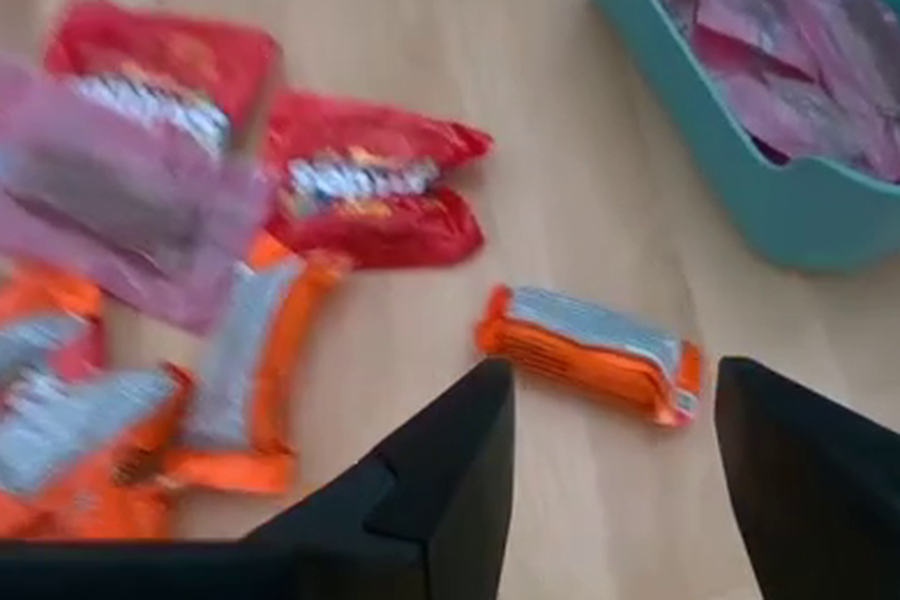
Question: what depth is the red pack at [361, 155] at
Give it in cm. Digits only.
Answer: 26.7

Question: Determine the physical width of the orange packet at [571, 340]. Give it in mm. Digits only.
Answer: 28

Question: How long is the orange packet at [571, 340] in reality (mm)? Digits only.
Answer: 74

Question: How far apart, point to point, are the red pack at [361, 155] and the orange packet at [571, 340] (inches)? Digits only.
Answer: 4.0

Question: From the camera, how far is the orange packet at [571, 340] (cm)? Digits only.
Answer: 23.5

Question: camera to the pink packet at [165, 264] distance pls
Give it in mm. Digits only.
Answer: 248

